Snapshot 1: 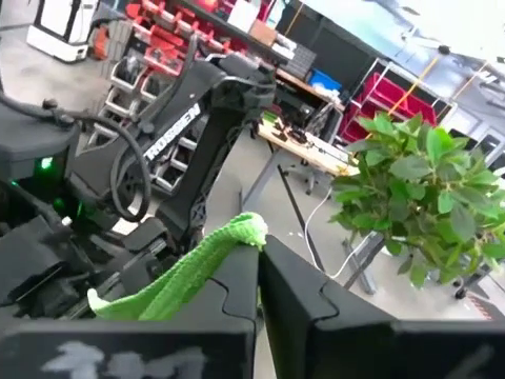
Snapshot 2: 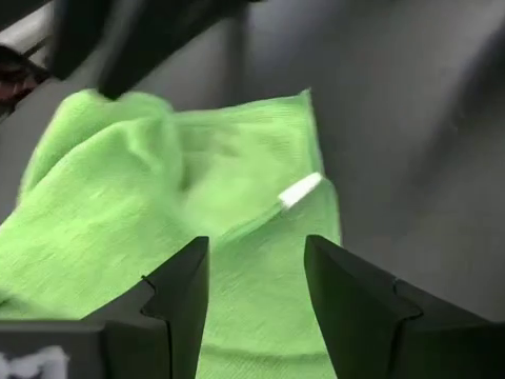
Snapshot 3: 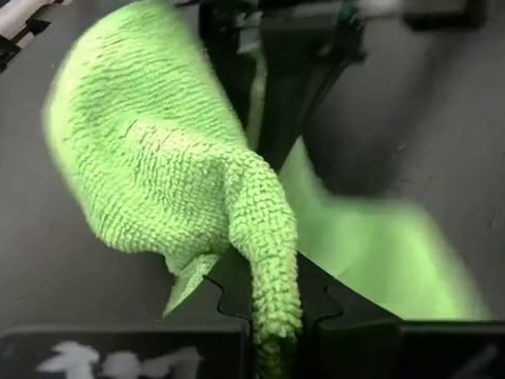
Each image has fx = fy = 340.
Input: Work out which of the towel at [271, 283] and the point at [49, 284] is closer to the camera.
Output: The towel at [271, 283]
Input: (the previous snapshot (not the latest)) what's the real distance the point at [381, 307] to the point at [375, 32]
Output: 0.28 m
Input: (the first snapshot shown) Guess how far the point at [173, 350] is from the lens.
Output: 0.03 m
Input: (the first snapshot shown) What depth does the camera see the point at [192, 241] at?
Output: 0.58 m
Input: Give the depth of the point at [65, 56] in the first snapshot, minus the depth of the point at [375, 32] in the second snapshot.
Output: 2.92 m
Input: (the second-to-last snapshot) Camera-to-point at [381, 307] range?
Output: 0.07 m
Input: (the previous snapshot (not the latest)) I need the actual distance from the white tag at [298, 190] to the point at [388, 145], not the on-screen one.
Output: 0.07 m
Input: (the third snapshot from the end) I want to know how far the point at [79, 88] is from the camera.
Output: 3.01 m
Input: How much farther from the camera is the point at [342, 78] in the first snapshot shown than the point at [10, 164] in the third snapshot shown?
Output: 4.05 m
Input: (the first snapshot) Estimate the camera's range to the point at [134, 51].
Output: 1.95 m
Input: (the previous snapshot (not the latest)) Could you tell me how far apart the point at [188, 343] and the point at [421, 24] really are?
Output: 0.32 m
